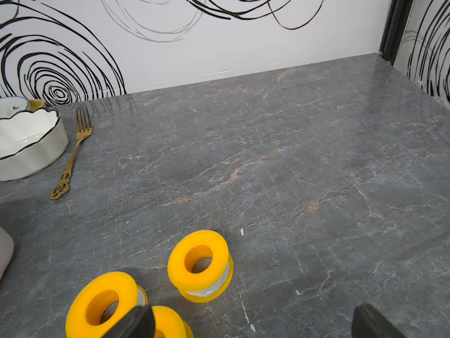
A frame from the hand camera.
If the gripper swept sideways toward the yellow-topped spool at (201, 287), which of its sides, right or left, would the gripper reach last, as seen from the camera?
left
In the camera view, which side of the yellow-topped spool at (201, 287), left or right, faces toward the gripper?
right
